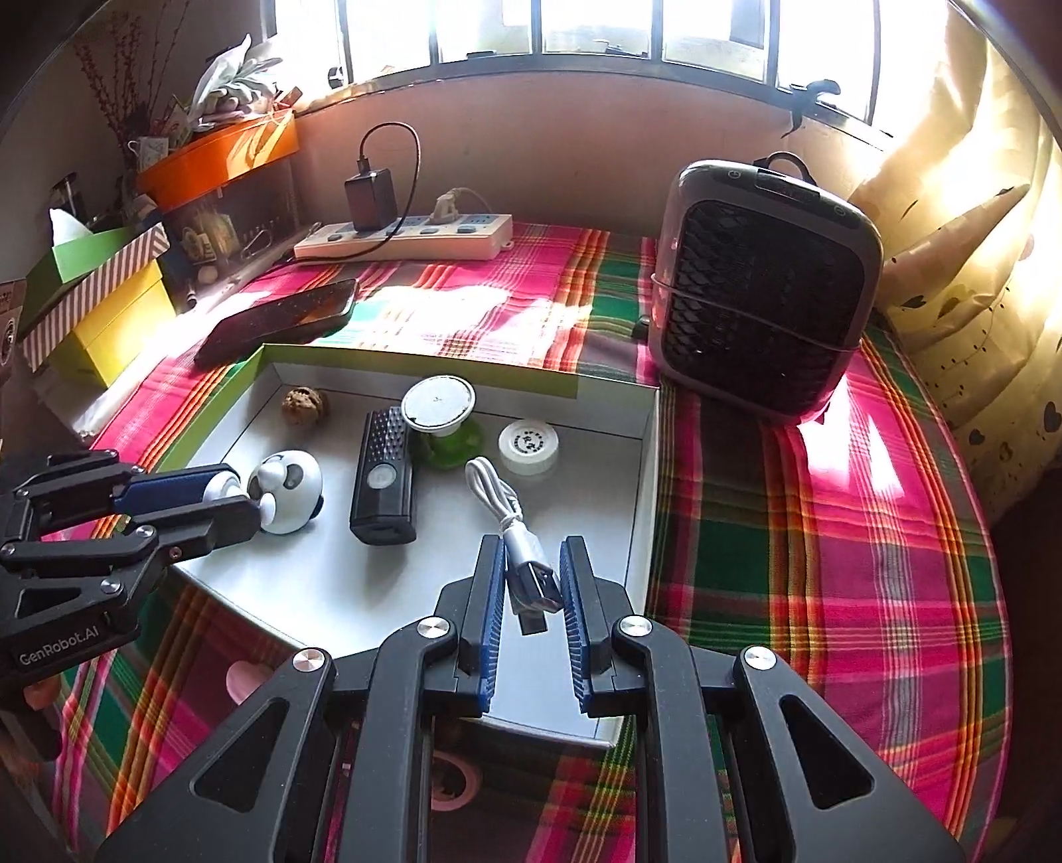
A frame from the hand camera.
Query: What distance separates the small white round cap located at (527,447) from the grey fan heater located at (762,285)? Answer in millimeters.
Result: Between the small white round cap located at (527,447) and the grey fan heater located at (762,285), the distance is 134 millimeters.
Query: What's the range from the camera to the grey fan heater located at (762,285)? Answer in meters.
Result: Looking through the camera, the grey fan heater located at (762,285) is about 0.16 meters away.
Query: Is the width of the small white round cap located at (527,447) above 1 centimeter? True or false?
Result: true
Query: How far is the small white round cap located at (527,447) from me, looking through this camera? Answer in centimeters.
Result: From the viewpoint of this photo, the small white round cap located at (527,447) is 18 centimeters away.
